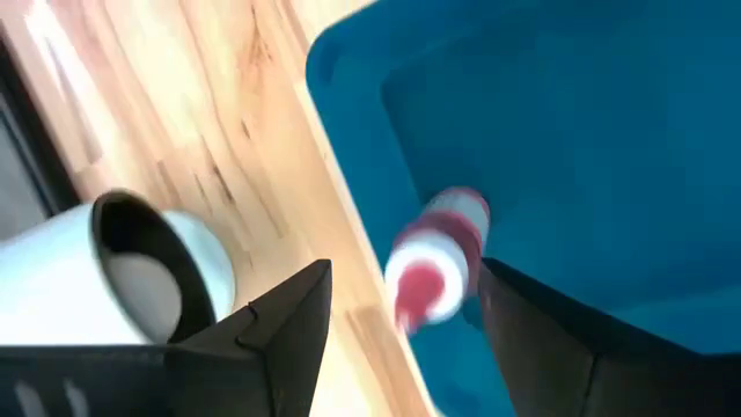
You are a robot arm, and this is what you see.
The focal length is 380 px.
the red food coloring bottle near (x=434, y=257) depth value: 122 mm
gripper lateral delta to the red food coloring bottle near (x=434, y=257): Right: 10 mm
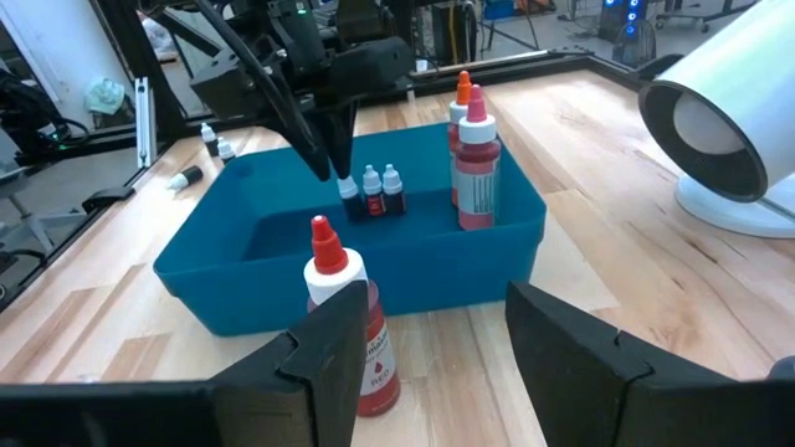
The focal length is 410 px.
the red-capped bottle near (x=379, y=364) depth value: 206 mm
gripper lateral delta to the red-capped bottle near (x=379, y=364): Left: 19 mm
